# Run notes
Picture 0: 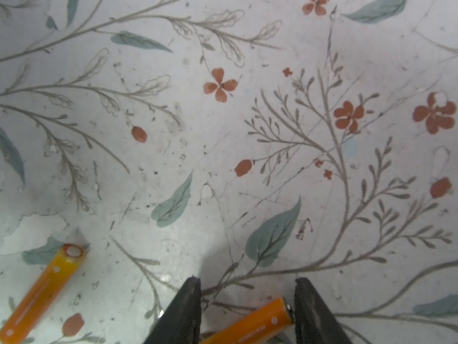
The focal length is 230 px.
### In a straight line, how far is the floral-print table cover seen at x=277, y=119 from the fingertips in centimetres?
6.9 centimetres

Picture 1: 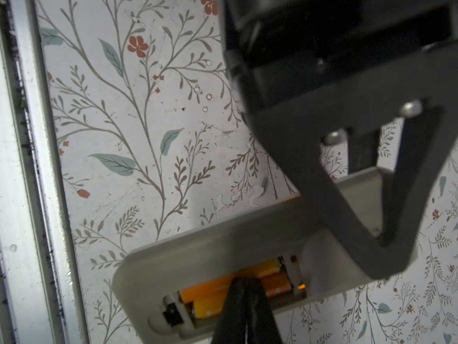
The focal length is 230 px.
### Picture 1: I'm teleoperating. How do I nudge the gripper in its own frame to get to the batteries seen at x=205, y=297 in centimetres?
left: 1.6 centimetres, then down: 0.2 centimetres, then back: 0.1 centimetres

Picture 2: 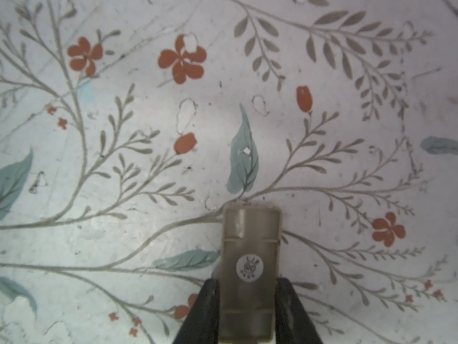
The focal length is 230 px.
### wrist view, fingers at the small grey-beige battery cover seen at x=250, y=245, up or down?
up

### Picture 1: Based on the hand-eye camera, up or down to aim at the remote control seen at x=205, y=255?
up

